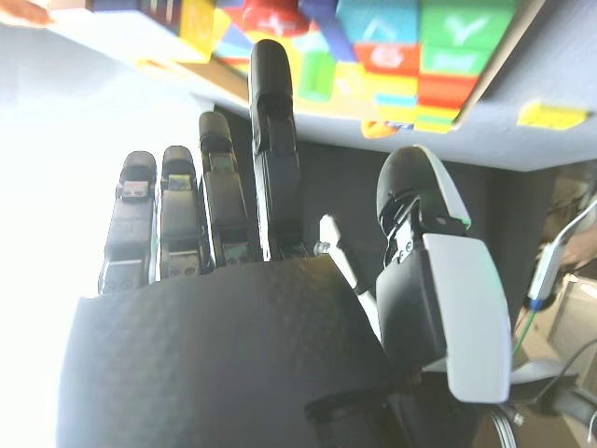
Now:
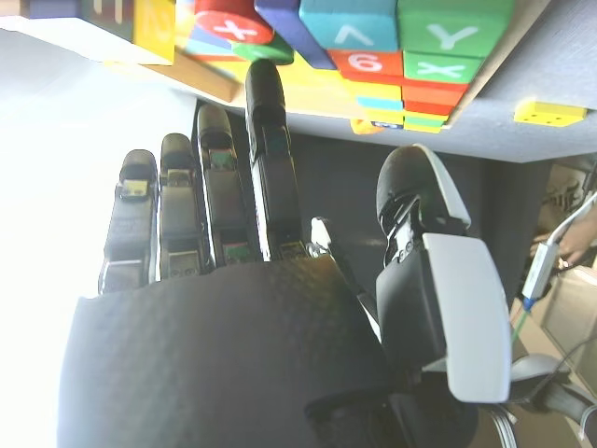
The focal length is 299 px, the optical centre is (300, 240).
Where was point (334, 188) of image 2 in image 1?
[342, 194]
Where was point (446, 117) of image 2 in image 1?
[455, 114]
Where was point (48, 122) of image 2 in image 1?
[76, 120]
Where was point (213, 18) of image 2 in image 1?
[259, 13]
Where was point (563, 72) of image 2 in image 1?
[564, 72]
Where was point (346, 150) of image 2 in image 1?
[354, 158]
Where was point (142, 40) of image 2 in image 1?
[186, 37]
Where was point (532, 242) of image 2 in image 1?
[537, 250]
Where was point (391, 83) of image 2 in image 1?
[408, 77]
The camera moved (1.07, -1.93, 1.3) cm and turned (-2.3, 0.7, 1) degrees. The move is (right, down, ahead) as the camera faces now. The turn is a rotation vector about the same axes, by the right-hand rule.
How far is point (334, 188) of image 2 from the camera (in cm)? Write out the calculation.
In image 1: (342, 194)
Lens distortion: small
With the camera's turn undone = (342, 194) rotated by (2.3, -0.7, -1) degrees = (338, 181)
Parallax in y = 181 − 188 = -7 px, too small to triangulate
Depth by eye ≈ 78.0 cm
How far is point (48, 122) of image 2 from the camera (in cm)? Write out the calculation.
In image 1: (76, 120)
Lens distortion: too large to triangulate
Depth by eye ≈ 32.1 cm
